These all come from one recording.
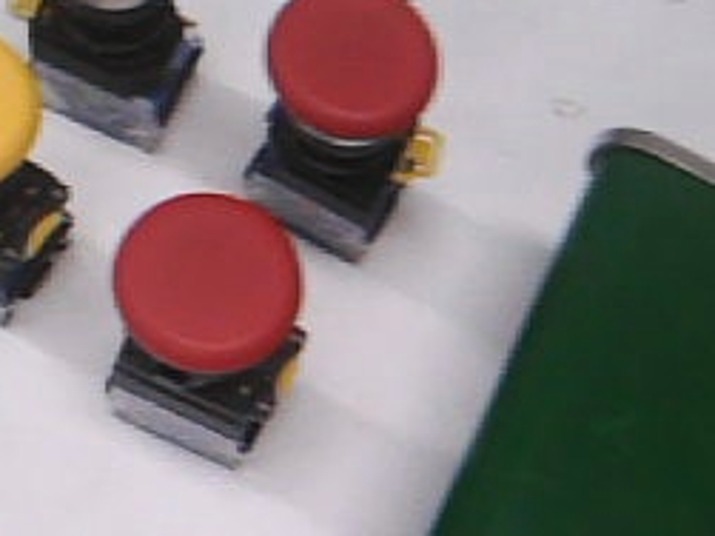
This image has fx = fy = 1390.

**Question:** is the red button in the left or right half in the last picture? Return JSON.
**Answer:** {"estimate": "left"}

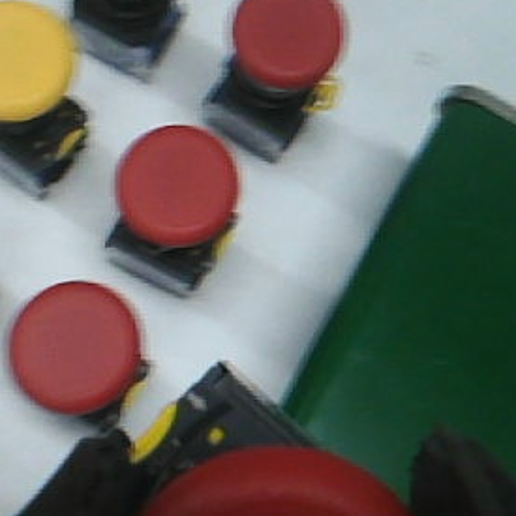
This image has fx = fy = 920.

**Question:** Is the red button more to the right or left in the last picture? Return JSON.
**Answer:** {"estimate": "left"}

